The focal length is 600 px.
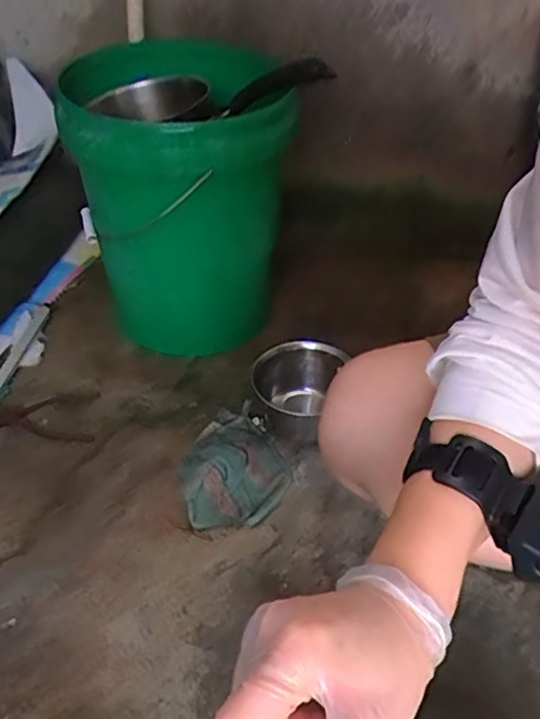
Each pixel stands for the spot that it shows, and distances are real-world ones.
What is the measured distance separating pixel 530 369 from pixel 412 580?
0.152m

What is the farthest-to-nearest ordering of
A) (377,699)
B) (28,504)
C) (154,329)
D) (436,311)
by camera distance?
(436,311) > (154,329) > (28,504) > (377,699)

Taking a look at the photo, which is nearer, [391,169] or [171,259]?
[171,259]

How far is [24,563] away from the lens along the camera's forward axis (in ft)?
2.353

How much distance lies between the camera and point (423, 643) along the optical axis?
0.295m

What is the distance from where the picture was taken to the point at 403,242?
1075mm

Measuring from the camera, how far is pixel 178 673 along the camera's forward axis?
615 mm

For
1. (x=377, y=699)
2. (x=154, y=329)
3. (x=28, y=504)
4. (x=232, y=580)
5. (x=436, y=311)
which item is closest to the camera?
(x=377, y=699)

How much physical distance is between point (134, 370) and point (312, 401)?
281mm

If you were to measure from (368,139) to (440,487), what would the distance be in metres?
0.843

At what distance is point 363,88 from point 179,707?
95.8 centimetres

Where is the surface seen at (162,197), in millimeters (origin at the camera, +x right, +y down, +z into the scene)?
(-130, -197, 733)

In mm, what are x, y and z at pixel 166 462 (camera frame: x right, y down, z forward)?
(-141, 141, 817)

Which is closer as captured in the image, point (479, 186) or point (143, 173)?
point (143, 173)

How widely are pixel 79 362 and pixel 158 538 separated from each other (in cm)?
33.9

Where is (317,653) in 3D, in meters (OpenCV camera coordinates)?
(0.021, 0.131, 0.268)

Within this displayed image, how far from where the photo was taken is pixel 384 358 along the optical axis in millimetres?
521

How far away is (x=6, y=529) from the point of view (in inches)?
29.44

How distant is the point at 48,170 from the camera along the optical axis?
1.139m

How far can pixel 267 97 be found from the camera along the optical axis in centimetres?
77.1

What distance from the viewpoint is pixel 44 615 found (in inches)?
26.24

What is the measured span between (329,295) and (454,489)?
2.285ft
